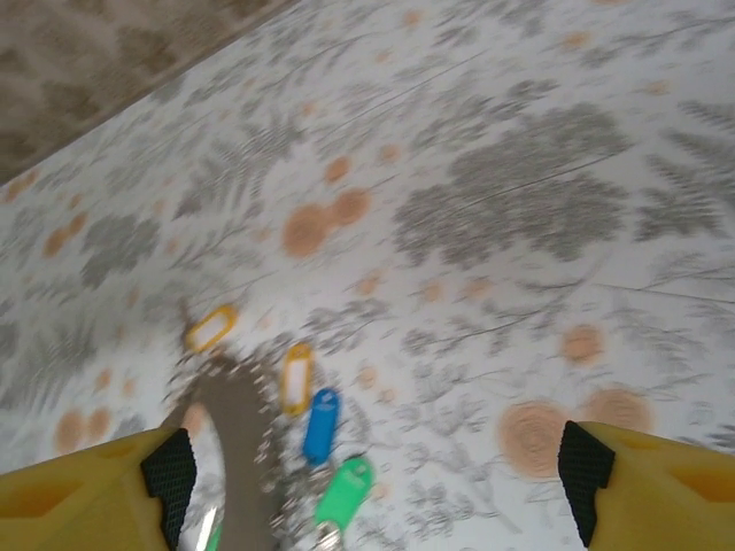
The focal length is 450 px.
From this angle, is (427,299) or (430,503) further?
(427,299)

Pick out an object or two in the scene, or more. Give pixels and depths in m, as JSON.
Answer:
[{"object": "blue key", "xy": [322, 425], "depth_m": 0.289}]

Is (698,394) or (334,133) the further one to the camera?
(334,133)

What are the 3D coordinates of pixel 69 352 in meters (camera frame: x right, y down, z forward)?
(-0.303, 0.078, 0.446)

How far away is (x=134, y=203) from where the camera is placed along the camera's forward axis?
0.477 metres

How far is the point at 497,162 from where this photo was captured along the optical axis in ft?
0.975

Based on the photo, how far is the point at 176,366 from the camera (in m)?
0.372

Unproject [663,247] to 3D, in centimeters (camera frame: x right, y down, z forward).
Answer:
(15.6, -1.5, 23.7)

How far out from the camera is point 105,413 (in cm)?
39.3

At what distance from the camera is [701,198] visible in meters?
0.236

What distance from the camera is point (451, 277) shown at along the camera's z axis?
11.27 inches

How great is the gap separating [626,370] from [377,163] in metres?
0.218

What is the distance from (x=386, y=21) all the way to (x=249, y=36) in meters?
0.174

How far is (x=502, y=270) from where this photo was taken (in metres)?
0.273

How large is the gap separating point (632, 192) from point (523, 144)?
0.074 meters

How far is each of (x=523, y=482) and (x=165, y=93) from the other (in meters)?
0.537

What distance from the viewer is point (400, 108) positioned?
0.351 metres
